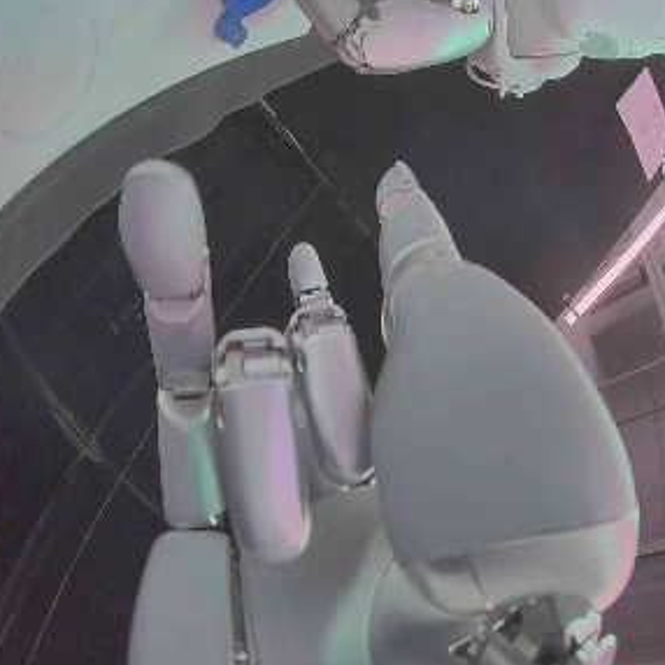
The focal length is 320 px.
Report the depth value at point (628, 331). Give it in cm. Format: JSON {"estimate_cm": 184.4}
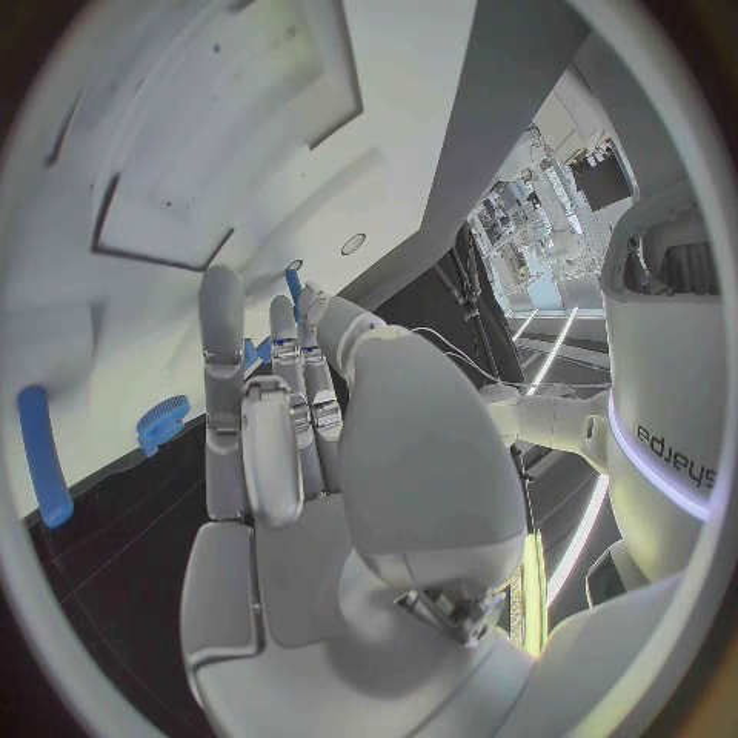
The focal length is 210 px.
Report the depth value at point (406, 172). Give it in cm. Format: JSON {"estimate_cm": 11.2}
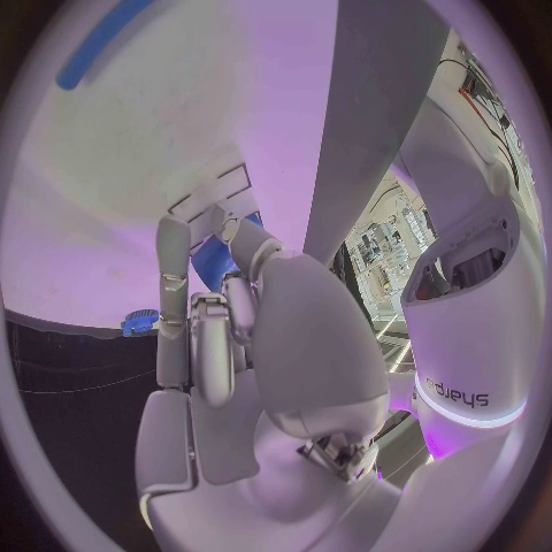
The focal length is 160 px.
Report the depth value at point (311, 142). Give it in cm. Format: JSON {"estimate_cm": 9.9}
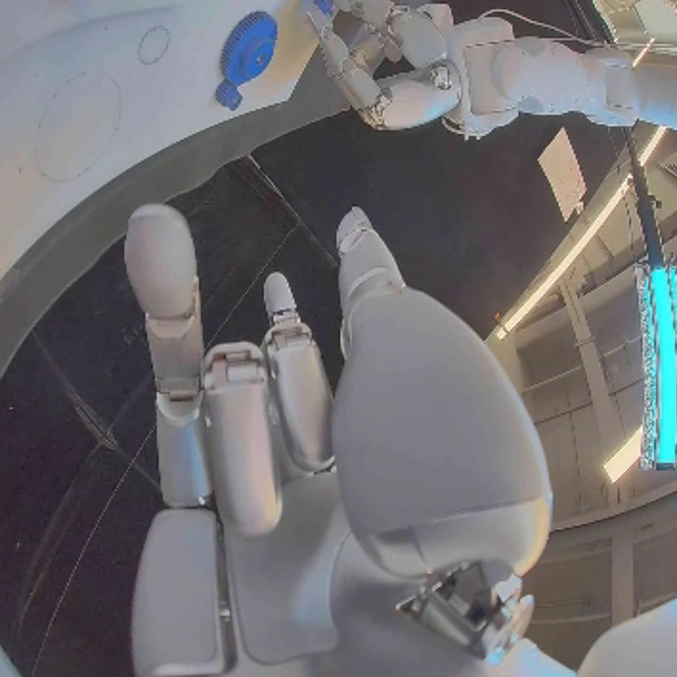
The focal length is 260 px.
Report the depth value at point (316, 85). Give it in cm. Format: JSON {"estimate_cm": 35.8}
